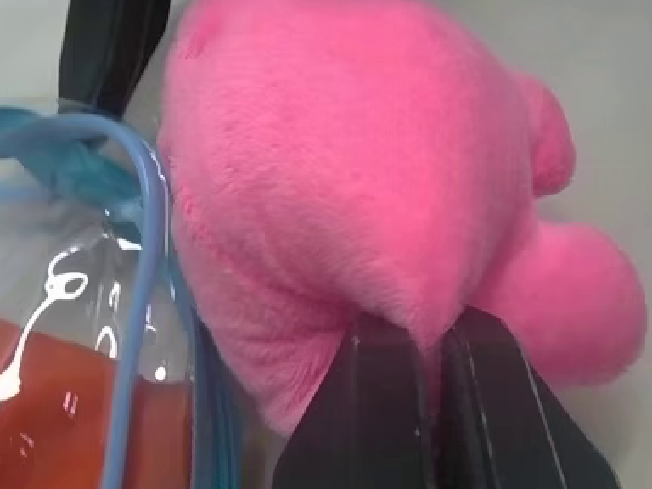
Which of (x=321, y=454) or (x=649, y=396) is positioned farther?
(x=649, y=396)

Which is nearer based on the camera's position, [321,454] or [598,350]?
[321,454]

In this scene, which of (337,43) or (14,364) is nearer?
(337,43)

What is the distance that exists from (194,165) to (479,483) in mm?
61

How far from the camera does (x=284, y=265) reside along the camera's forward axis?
0.296ft

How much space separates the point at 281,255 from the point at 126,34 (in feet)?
0.309

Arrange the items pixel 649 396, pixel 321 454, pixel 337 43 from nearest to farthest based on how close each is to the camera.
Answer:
1. pixel 321 454
2. pixel 337 43
3. pixel 649 396

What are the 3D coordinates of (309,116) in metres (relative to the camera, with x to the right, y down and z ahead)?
(-0.002, -0.017, 0.090)

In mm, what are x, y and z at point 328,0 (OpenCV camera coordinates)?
(1, -37, 103)

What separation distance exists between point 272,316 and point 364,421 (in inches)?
1.35

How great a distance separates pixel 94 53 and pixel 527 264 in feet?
0.369

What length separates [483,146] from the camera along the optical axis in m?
0.092

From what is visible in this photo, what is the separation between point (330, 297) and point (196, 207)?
0.026 m

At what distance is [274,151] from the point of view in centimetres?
8.9

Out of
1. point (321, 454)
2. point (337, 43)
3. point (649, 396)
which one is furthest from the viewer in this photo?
point (649, 396)

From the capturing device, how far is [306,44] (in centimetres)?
9.7

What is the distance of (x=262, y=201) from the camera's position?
0.089m

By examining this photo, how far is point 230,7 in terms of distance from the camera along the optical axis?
0.358 ft

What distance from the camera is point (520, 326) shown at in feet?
0.316

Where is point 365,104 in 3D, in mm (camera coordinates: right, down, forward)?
(5, -19, 90)

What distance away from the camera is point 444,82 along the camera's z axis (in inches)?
3.67

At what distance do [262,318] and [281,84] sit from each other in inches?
1.30

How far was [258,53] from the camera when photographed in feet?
0.322
